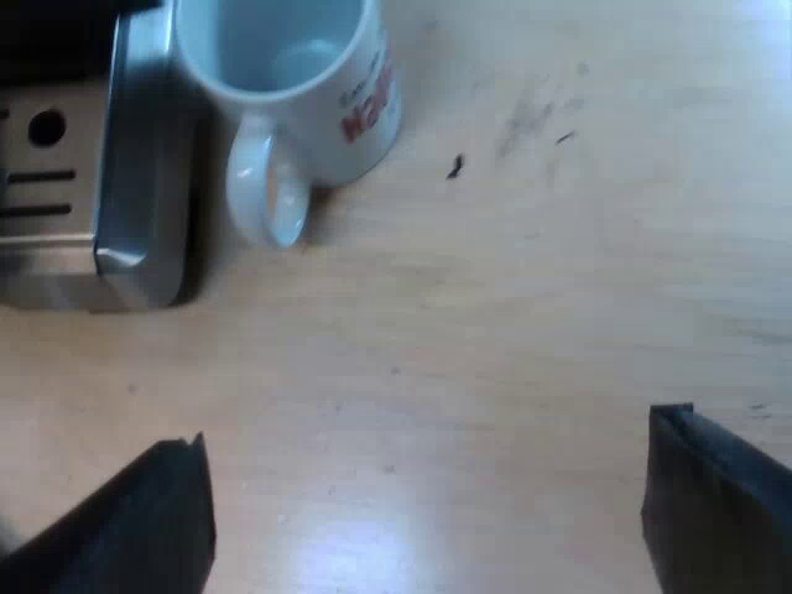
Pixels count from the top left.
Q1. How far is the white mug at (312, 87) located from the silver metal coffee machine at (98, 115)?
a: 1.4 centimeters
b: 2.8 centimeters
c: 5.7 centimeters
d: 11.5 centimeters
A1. d

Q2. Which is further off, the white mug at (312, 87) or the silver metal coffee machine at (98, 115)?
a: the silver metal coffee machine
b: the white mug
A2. a

